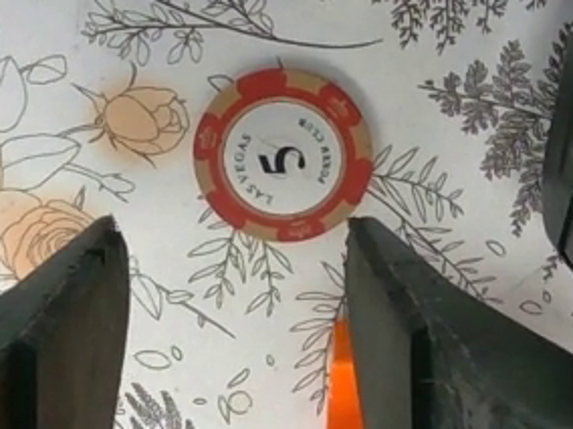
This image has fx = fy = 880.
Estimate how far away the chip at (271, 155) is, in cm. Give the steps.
Actual size: about 4.0 cm
Endpoints: (194, 155), (372, 155)
Size in pixels = 372 - 194 = 178 px
Depth = focal length * actual size / size in pixels = 880 * 4.0 / 178 = 19.8 cm
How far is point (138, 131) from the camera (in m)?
0.199
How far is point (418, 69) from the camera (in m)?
0.189
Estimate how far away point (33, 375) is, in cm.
8.4
